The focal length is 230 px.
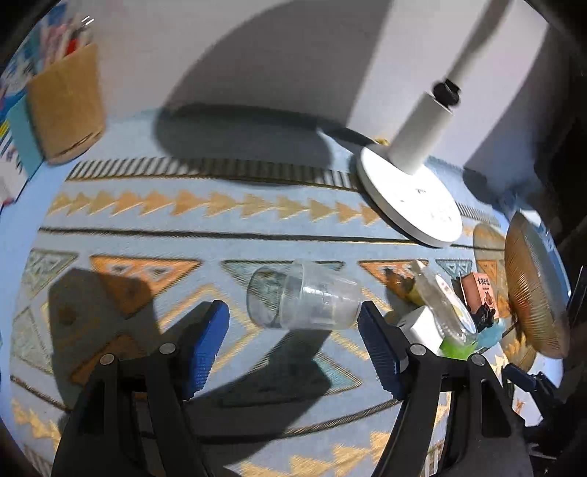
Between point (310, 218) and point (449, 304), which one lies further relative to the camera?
point (310, 218)

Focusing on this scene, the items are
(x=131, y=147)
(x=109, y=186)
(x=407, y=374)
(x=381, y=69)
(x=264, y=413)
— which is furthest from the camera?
(x=381, y=69)

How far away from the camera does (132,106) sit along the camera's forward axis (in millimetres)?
188

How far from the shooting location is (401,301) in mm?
158

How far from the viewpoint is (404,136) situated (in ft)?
0.706

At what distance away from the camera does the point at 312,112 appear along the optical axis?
25.0 cm

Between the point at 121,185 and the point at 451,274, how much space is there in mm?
327

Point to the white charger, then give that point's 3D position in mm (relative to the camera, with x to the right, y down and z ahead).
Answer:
(422,327), at (83, 52, 118)

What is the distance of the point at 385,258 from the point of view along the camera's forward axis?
17.8 cm

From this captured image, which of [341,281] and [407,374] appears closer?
[407,374]

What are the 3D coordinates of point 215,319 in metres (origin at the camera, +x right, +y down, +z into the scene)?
(-0.035, 0.034, 0.096)

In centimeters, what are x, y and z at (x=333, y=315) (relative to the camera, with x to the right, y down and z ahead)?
(2.4, 4.0, 12.2)

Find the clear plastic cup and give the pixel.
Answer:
(305, 299)

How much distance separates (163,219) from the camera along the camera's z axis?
0.143 m

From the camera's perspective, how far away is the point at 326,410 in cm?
10.3

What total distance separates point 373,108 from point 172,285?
11.78 inches

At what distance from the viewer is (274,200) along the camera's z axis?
18.0cm

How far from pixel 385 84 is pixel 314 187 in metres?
0.178

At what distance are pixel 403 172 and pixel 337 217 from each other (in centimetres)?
12.5

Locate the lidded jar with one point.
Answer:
[446, 301]
